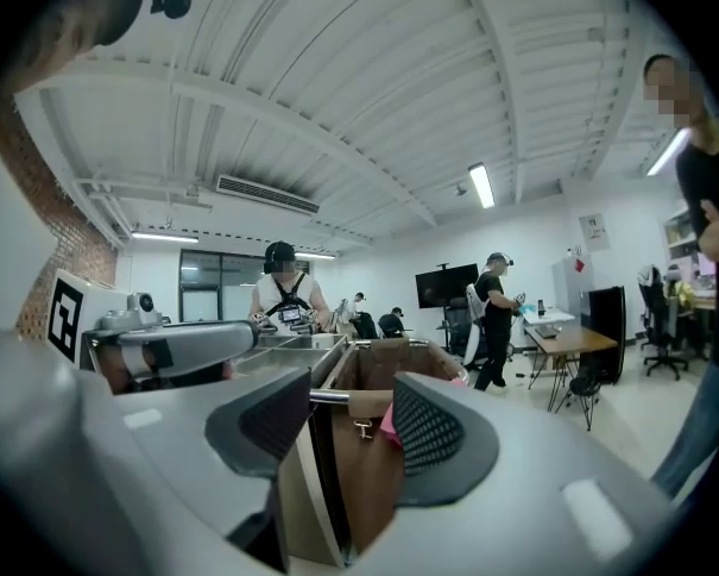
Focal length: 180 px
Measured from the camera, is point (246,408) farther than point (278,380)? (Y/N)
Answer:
N
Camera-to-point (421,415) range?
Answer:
The distance between the lens and point (421,415) is 7 cm.
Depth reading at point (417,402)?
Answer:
From the look of it, point (417,402) is 8 cm from the camera.
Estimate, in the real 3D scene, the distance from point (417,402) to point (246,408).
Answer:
The 3D distance between point (417,402) and point (246,408) comes to 7 cm.
